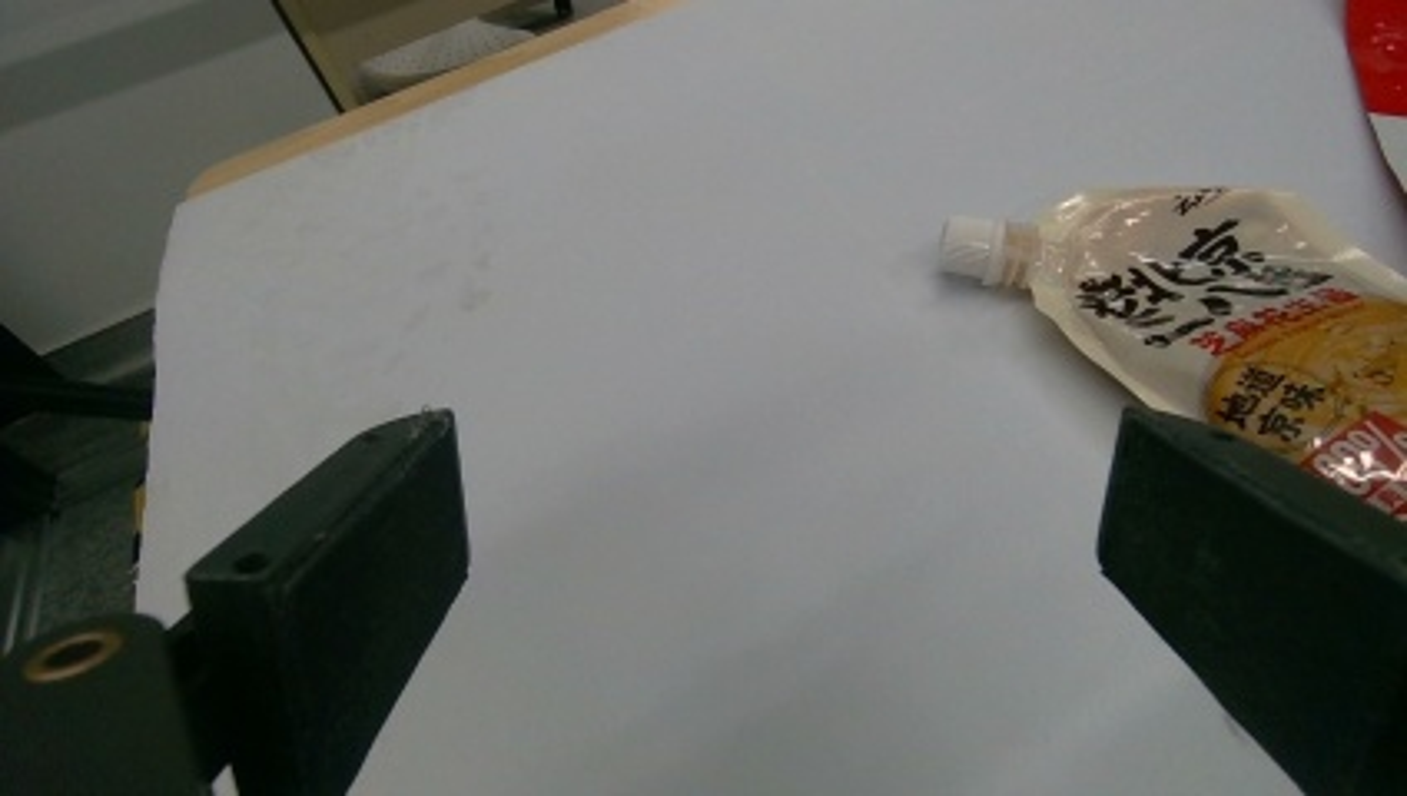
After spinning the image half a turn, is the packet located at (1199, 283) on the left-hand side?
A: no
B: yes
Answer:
B
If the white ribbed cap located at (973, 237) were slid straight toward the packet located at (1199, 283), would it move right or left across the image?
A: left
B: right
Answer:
B
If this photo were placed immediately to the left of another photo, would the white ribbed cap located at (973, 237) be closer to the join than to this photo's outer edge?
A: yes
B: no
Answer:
A
